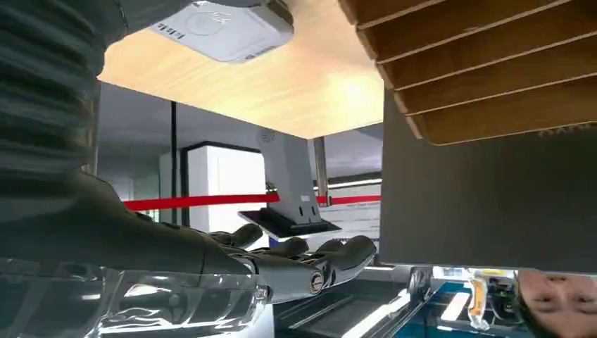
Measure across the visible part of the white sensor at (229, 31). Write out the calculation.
Real span: about 11.6 cm
Opposite edges: (152, 29), (291, 34)
Span in pixels = sqrt((291 - 152)^2 + (34 - 29)^2) = 139 px
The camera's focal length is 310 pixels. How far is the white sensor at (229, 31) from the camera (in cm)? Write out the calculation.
Distance = focal length * real span / span in pixels = 310 * 11.6 / 139 = 25.9 cm
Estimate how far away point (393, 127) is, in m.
0.37
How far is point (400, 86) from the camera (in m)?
0.19
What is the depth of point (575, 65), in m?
0.16
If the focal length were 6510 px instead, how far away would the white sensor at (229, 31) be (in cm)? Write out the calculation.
Distance = focal length * real span / span in pixels = 6510 * 11.6 / 139 = 543.3 cm
